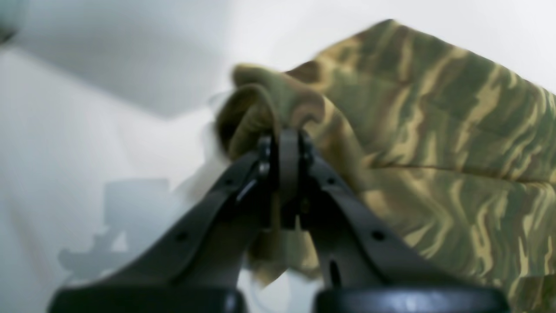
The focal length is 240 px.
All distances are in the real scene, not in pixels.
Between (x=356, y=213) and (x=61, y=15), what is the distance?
0.260m

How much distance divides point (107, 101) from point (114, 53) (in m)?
0.039

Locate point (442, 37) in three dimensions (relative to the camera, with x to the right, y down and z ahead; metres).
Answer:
(0.149, -0.113, 0.218)

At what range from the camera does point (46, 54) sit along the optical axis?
0.180 meters

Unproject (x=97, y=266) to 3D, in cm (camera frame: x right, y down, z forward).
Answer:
(-14.8, 8.6, 18.6)

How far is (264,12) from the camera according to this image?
0.199 m

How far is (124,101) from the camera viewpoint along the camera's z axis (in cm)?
18.8

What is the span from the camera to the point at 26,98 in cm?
17.9

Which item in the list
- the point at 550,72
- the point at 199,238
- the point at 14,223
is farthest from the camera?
the point at 550,72

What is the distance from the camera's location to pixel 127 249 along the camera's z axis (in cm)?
18.9

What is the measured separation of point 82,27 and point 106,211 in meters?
0.146

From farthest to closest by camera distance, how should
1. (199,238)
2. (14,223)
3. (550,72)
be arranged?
(550,72) → (14,223) → (199,238)

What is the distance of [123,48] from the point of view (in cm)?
18.7

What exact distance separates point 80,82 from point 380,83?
0.806ft

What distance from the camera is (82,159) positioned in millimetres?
184

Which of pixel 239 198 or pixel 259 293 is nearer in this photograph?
pixel 239 198

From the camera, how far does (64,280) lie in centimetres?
18.2

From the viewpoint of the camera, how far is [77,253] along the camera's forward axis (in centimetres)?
18.3

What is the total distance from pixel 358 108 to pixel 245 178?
14.4 cm

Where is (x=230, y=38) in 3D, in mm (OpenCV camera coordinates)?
(-44, -101, 197)

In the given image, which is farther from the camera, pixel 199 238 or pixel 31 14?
pixel 31 14

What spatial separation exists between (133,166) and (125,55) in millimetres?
89

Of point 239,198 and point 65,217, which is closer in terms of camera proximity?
point 239,198
